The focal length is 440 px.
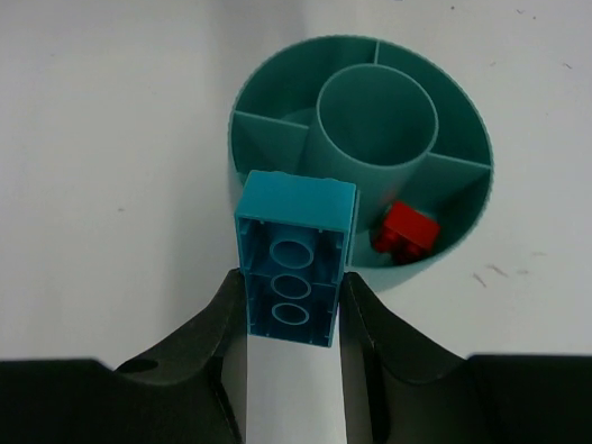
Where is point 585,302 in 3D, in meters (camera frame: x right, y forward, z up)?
(0.215, 0.320, -0.060)

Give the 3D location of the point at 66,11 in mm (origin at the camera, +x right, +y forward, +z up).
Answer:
(-189, 366, 174)

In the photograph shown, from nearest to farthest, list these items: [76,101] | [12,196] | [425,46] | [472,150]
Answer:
[472,150] → [12,196] → [76,101] → [425,46]

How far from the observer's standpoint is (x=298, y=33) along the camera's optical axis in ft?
1.265

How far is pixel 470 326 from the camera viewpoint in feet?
0.997

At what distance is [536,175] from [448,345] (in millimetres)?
166

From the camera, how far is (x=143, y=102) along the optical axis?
341 millimetres

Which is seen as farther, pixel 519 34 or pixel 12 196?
pixel 519 34

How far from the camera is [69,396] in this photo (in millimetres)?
38

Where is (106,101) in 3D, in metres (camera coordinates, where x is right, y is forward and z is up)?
(-0.145, 0.338, 0.092)

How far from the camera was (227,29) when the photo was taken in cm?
37.8

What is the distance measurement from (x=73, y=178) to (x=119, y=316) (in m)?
0.106

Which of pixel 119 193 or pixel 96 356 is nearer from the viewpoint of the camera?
pixel 96 356

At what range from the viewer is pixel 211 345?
0.088 meters

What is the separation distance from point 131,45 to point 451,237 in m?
0.292

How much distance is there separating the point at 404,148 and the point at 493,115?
168 mm

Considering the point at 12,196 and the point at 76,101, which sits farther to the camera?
the point at 76,101

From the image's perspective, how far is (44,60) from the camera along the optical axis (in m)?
0.345

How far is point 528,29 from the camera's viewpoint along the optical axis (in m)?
0.422

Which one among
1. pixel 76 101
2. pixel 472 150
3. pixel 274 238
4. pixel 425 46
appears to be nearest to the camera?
pixel 274 238

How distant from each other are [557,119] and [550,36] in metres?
0.100

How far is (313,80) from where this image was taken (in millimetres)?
295

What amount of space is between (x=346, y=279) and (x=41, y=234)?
242mm
